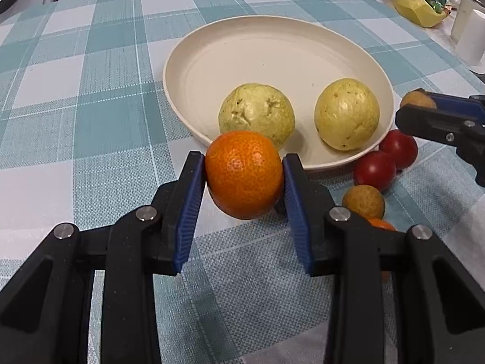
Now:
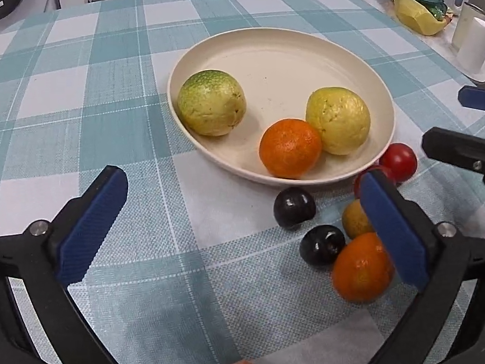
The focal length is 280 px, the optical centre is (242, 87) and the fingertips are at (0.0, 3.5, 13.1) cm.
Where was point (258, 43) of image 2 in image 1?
[255, 31]
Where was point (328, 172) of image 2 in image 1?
[329, 158]
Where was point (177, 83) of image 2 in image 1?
[173, 70]
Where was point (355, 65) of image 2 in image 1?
[354, 52]
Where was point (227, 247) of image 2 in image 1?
[223, 235]
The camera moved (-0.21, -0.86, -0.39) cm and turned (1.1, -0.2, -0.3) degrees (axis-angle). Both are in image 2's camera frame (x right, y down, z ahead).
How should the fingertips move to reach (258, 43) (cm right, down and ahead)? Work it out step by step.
Match in image 1: (255, 31)
Lens distortion: small
Without the rotation = (255, 31) rotated by (-1.1, 0.2, 0.3) degrees = (256, 37)
Disparity in y = 37 - 43 = -6 px, too small to triangulate
Depth ≈ 35.5 cm
Right of the camera = (x - centre x) · depth / focal length = (258 - 242) · 35.5 / 280 = 2.0 cm
Down from the camera = (y - centre y) · depth / focal length = (43 - 87) · 35.5 / 280 = -5.6 cm
From the fingertips = (right, down, depth) - fingertips = (2.0, -5.6, 35.5) - (0.0, 3.5, 13.1) = (2.0, -9.1, 22.4) cm
Between the fingers? no
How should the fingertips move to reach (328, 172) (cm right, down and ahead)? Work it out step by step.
Match in image 1: (329, 158)
Lens distortion: small
Without the rotation = (329, 158) rotated by (-1.1, 0.2, 0.3) degrees = (330, 164)
Disparity in y = 164 - 172 = -8 px, too small to triangulate
Depth ≈ 21.9 cm
Right of the camera ≈ 7.2 cm
Down from the camera ≈ 7.1 cm
From the fingertips = (right, down, depth) - fingertips = (7.2, 7.1, 21.9) - (0.0, 3.5, 13.1) = (7.2, 3.6, 8.8) cm
Between the fingers? no
